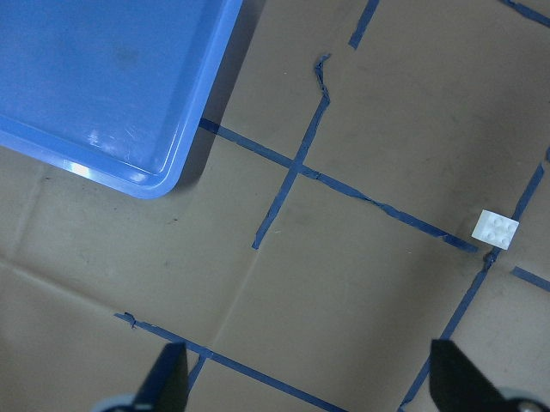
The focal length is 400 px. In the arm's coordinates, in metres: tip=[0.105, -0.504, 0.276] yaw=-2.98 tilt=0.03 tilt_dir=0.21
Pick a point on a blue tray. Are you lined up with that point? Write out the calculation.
Blue tray: pixel (107, 79)
Where the gripper would land: (295, 235)
Gap right in the picture ≈ -0.194 m
Gap up in the picture ≈ 0.168 m
Picture right, in the arm's axes = (cos(yaw), sin(yaw)) = (cos(-2.98), sin(-2.98)) = (-0.987, -0.161)
Picture up, in the arm's axes = (-sin(yaw), cos(yaw)) = (0.161, -0.987)
Move = gap right × picture right + gap up × picture up = -0.194 × (-0.987, -0.161) + 0.168 × (0.161, -0.987) = (0.219, -0.135) m
Target = tip + move = (0.105, -0.504) + (0.219, -0.135) = (0.324, -0.639) m
Length of the move = √(0.219² + (-0.135)²) = 0.257 m
Lined up (within 0.02 m)? 0.257 ≥ 0.02, so no
